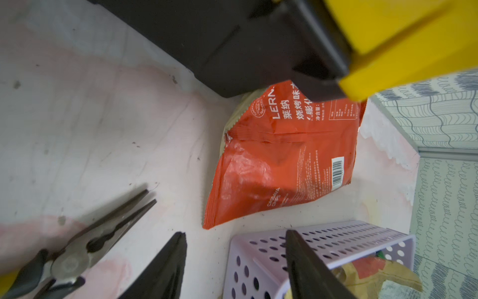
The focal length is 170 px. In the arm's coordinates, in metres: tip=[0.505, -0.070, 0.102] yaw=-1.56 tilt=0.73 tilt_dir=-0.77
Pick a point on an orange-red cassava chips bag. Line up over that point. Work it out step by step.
Orange-red cassava chips bag: at (287, 158)
Spot straight below the gripper: (192, 202)
Offset right in the picture: about 0.097 m
Offset up in the picture: about 0.039 m
Picture right, in the arm's axes = (cos(yaw), sin(yaw)) = (cos(-1.56), sin(-1.56)) = (0.011, -1.000)
Picture up, in the arm's axes = (-sin(yaw), cos(yaw)) = (1.000, 0.011)
Move = offset right * picture right + offset up * picture up = 0.097 * (0.011, -1.000) + 0.039 * (1.000, 0.011) = (0.040, -0.097) m
New position = tip + move = (0.505, -0.070) + (0.040, -0.097) = (0.545, -0.167) m
Length of the move = sqrt(0.040^2 + (-0.097)^2) = 0.105 m
Already lined up (within 0.02 m)? 0.105 >= 0.02, so no
